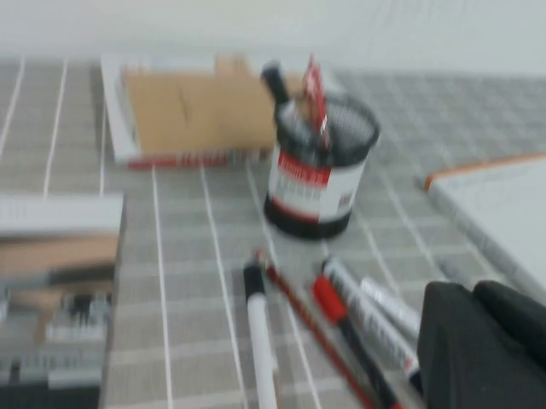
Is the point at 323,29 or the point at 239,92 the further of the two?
the point at 323,29

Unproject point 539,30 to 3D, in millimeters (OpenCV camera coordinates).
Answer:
(401, -268, 768)

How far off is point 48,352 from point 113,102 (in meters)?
0.310

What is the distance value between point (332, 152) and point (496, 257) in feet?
0.629

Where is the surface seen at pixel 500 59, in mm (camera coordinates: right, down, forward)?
(353, -232, 791)

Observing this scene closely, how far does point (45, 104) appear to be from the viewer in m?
0.596

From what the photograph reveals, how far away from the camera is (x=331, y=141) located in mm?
427

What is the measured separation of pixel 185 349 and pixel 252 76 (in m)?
0.386

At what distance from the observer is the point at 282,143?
1.394 ft

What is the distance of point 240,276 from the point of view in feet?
1.404

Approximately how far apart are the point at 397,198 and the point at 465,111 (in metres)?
0.245

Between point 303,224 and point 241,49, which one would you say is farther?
point 241,49

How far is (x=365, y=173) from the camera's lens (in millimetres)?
561

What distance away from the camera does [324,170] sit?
42.2cm

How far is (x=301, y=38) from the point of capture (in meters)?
0.709

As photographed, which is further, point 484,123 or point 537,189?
point 484,123

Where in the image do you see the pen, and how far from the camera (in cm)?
(315, 89), 46.6 cm

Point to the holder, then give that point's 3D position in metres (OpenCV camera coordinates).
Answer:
[320,182], at (0.044, -0.024, 0.429)

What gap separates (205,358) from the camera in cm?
36.5
